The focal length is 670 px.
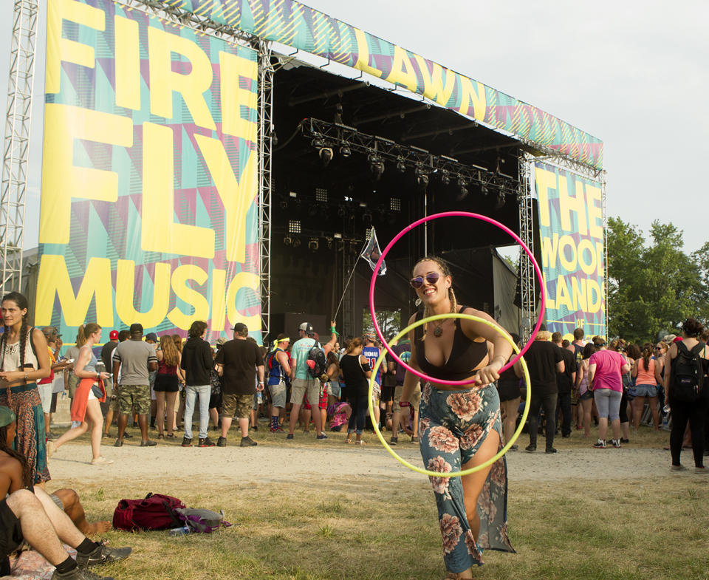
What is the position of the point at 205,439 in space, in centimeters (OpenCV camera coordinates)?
(-227, 228, 1025)

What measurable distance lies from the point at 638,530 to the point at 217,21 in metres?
12.7

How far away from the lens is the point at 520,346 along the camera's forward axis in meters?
18.0

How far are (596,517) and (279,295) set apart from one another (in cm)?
2086

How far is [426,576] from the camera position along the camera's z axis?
4066 mm

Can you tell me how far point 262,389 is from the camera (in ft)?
39.5

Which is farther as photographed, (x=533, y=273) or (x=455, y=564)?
(x=533, y=273)

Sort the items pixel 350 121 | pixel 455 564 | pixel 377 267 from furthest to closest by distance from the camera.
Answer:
pixel 350 121
pixel 377 267
pixel 455 564

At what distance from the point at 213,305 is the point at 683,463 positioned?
9.06 m

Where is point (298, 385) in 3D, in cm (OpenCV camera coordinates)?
(-93, 156, 1099)

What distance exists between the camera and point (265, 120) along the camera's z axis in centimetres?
1566

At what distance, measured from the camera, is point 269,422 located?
42.1 feet

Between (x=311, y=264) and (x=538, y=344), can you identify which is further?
(x=311, y=264)

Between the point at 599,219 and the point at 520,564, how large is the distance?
23.2m

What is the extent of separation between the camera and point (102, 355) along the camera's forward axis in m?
11.8

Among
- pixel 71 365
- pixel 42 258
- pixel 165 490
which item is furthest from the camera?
pixel 42 258

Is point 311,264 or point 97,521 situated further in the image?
point 311,264

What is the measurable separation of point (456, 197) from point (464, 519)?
20261mm

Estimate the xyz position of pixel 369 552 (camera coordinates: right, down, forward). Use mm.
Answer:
(103, 1787, 4574)

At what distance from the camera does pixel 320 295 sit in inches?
1059

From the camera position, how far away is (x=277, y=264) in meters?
25.7

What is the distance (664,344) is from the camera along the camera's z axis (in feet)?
38.4

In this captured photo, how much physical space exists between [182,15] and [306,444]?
935 centimetres
